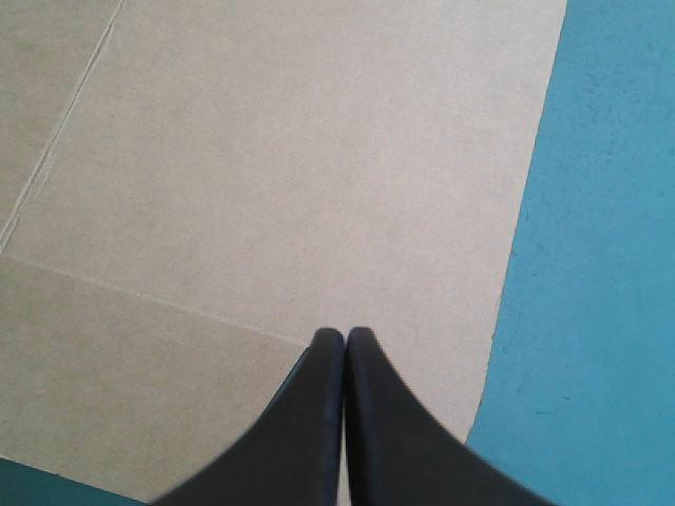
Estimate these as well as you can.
Depth reading at the surface at (313,484)? -> 63 millimetres.
Along the viewing direction, how far away is the surface at (598,193)? -> 335 millimetres.
is the surface at (396,443) nearer to camera compared to the surface at (406,187)
Answer yes or no. -> Yes.
Tell me the distance between the surface at (313,484) and the surface at (576,255). -> 301 millimetres.
